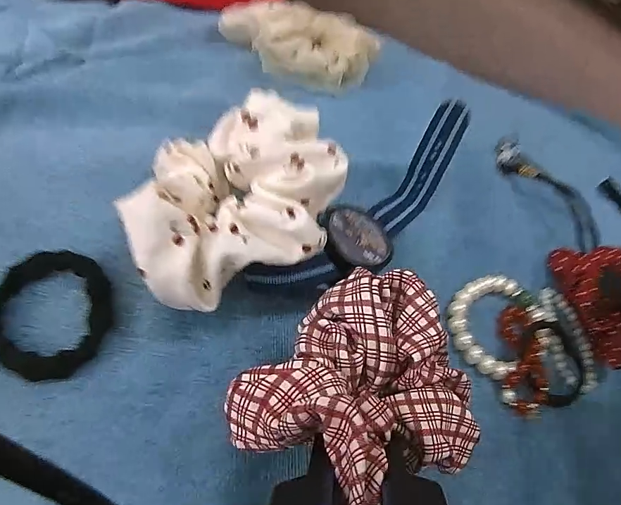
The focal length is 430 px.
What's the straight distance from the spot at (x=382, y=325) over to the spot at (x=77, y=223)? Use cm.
approx. 14.3 cm

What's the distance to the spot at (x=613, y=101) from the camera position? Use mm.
approx. 487 mm

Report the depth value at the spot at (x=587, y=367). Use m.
approx. 0.221 m

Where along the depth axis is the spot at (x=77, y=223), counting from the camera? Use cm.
approx. 17.8 cm

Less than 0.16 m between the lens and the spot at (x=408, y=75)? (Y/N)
N

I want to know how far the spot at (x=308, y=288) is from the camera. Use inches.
approx. 7.4 in

